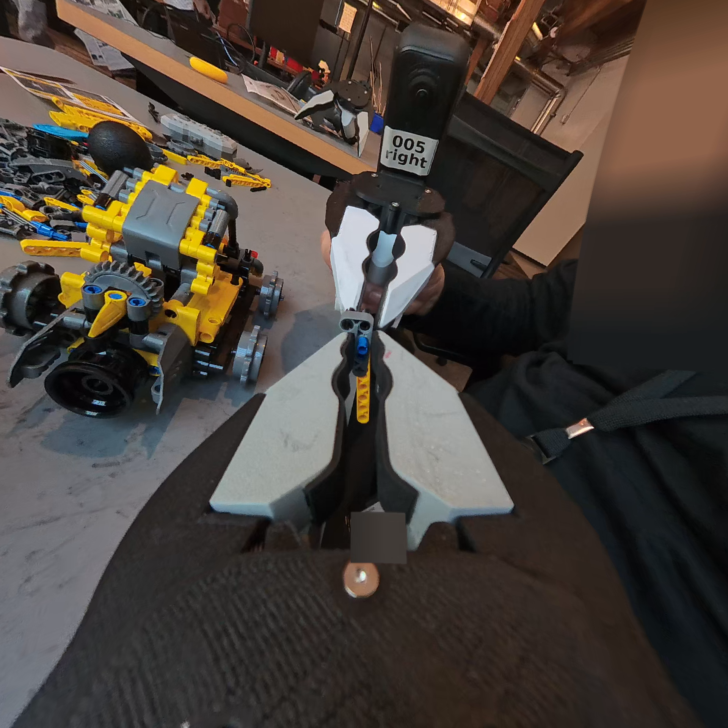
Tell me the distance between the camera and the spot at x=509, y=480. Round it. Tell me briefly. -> The spot at x=509, y=480 sits about 7 centimetres away.
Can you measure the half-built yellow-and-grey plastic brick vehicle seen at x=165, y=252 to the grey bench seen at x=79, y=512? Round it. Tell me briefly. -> Looks like 12 centimetres.
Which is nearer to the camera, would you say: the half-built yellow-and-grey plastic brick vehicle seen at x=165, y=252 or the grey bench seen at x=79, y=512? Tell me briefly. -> Should be the grey bench.
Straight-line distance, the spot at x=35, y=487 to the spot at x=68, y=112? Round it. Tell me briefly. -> approx 48 centimetres
